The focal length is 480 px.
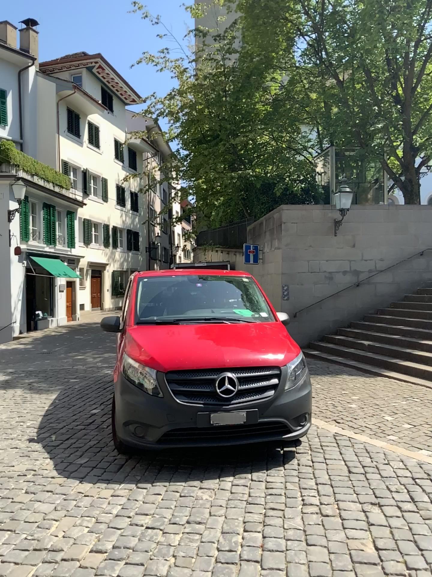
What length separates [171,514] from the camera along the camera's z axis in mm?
3281

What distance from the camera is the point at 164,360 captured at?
4.12 m

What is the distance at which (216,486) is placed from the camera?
377cm

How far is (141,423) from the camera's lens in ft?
14.1

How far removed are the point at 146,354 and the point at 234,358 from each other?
2.57ft

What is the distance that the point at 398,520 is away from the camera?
317 centimetres

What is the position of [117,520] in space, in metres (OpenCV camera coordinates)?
(-0.66, 1.55, 3.17)

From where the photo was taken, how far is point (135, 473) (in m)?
4.09

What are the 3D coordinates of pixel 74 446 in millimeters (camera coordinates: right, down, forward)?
(-1375, 1535, 4617)

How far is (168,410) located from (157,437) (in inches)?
15.6

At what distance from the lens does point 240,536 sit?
2973mm

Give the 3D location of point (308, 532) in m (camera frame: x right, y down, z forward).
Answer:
(0.57, 1.54, 3.01)

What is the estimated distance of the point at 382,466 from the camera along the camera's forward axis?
4.07 m

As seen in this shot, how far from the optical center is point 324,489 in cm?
362
